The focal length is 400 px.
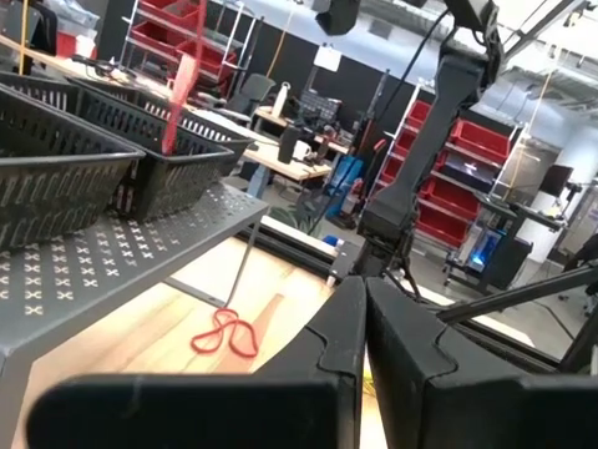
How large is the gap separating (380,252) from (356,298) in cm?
57.7

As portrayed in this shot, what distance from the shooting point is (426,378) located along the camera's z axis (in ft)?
0.192

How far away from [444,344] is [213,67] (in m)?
4.003

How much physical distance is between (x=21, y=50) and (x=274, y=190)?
1877mm

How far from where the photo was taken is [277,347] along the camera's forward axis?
0.445 meters

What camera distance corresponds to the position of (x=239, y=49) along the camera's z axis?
4.041 metres

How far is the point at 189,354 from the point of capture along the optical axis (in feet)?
1.265

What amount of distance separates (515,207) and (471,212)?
0.391 meters

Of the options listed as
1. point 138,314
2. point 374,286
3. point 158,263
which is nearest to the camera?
point 374,286

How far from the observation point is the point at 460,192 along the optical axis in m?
3.728

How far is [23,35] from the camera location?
6.681 ft

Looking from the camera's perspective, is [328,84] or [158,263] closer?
[158,263]

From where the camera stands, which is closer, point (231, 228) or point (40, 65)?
point (231, 228)

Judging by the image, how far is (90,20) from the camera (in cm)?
231.4

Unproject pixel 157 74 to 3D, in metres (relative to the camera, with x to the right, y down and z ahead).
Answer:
(-1.207, -1.288, 3.558)

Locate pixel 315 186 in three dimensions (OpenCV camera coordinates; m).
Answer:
(0.119, -0.260, 2.773)

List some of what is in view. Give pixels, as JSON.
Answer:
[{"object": "red strip", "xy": [183, 81]}, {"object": "red band", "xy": [219, 328]}]

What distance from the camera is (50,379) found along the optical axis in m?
0.307
